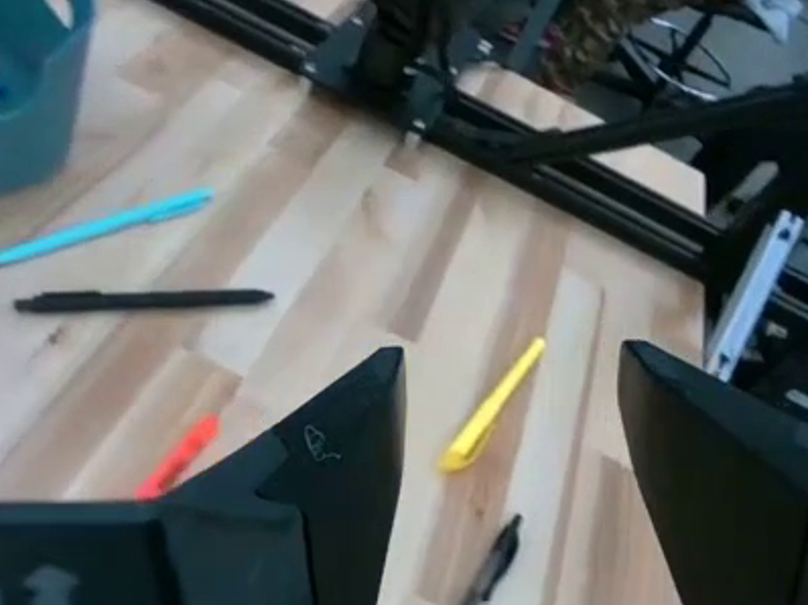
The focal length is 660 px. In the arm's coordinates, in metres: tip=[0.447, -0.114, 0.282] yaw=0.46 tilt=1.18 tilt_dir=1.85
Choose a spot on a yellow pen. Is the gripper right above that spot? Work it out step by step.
Yellow pen: at (492, 400)
Spot straight below the gripper: below the image
Offset right in the image ≈ 0.133 m
Offset up in the image ≈ 0.184 m
Image right, in the arm's axes = (cos(yaw), sin(yaw)) = (cos(0.46), sin(0.46)) = (0.896, 0.444)
Image up, in the arm's axes = (-sin(yaw), cos(yaw)) = (-0.444, 0.896)
Move = offset right · image right + offset up · image up = 0.133 · (0.896, 0.444) + 0.184 · (-0.444, 0.896) = (0.037, 0.224) m
Goal = tip + move = (0.447, -0.114) + (0.037, 0.224) = (0.484, 0.110) m
Length of the move = √(0.037² + 0.224²) = 0.227 m
Lined up (within 0.02 m)? 0.227 ≥ 0.02, so no
